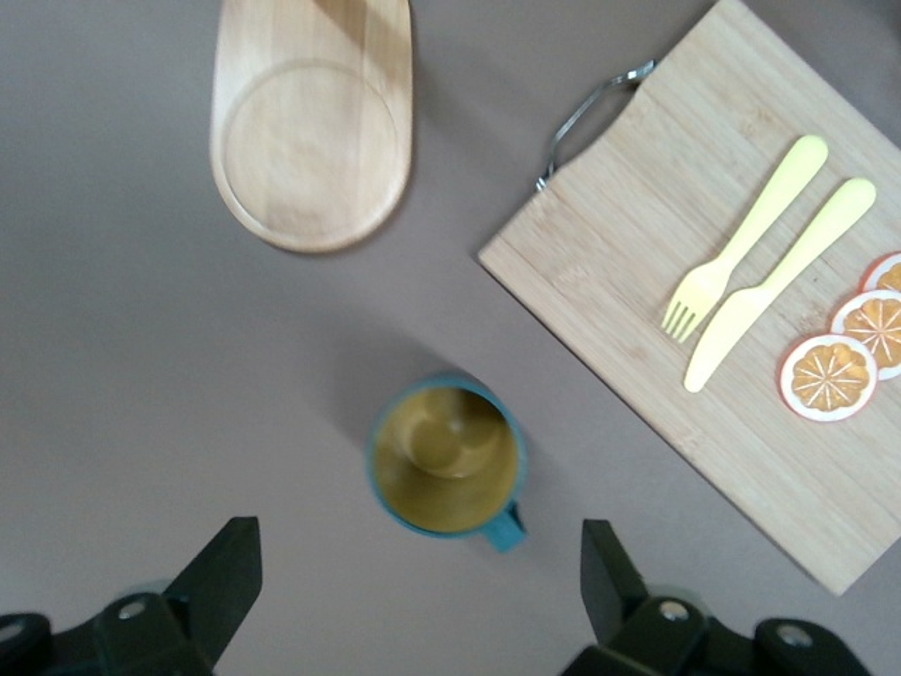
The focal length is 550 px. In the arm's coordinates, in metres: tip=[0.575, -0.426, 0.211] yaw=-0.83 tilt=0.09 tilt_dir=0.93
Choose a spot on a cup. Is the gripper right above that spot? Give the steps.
Cup: pixel (445, 449)
Spot straight below the gripper: (446, 435)
Error right in the picture ~ -0.001 m
Error up in the picture ~ -0.010 m
Picture right, in the arm's axes = (cos(yaw), sin(yaw)) = (cos(-0.83), sin(-0.83)) = (0.675, -0.738)
Picture up, in the arm's axes = (-sin(yaw), cos(yaw)) = (0.738, 0.675)
Move = error right * picture right + error up * picture up = -0.001 * (0.675, -0.738) + (-0.010) * (0.738, 0.675) = (-0.008, -0.006) m
New position = tip + move = (0.575, -0.426) + (-0.008, -0.006) = (0.567, -0.432) m
Length of the move = sqrt((-0.008)**2 + (-0.006)**2) = 0.010 m
Lined up (within 0.02 m)? 0.010 < 0.02, so yes
